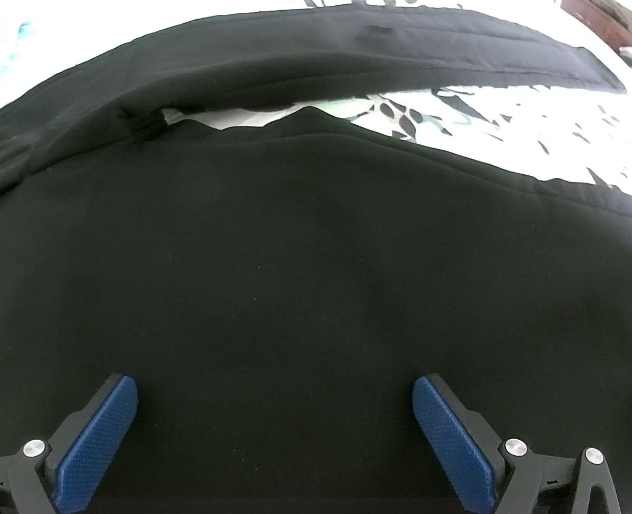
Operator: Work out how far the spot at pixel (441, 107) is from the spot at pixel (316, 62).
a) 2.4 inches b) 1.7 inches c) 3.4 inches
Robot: c) 3.4 inches
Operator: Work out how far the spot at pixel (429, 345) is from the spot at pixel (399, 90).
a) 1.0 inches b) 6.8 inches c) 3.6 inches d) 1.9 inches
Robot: b) 6.8 inches
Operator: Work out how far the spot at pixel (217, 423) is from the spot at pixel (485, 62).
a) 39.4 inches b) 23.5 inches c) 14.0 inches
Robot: c) 14.0 inches
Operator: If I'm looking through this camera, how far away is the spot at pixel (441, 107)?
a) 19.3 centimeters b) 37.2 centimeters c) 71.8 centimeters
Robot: a) 19.3 centimeters
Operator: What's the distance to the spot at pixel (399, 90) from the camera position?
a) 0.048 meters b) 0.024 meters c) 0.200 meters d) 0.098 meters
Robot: c) 0.200 meters
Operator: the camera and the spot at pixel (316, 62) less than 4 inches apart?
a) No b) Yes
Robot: a) No
